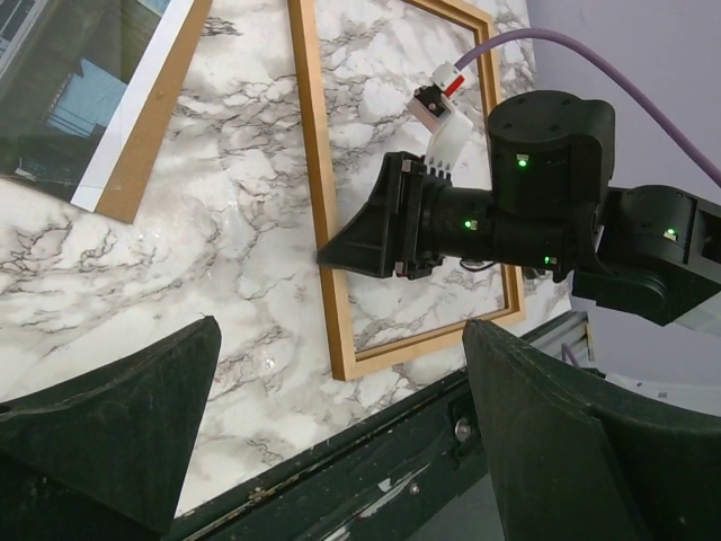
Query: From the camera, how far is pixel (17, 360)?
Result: 271 mm
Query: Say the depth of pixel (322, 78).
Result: 440 mm
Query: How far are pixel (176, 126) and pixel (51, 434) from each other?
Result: 326 mm
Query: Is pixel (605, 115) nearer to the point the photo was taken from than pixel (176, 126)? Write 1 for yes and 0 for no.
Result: 1
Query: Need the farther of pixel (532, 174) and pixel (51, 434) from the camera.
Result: Pixel (532, 174)
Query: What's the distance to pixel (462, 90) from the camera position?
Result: 596 mm
